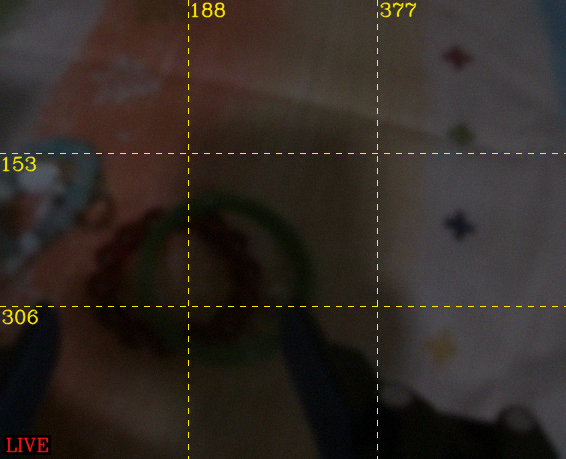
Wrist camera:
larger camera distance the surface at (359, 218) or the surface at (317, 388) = surface at (359, 218)
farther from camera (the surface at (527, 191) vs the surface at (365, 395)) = surface at (527, 191)
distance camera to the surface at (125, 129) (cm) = 22.0
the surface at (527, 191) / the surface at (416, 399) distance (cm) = 17.6
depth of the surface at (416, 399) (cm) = 8.3
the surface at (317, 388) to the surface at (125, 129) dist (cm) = 17.8
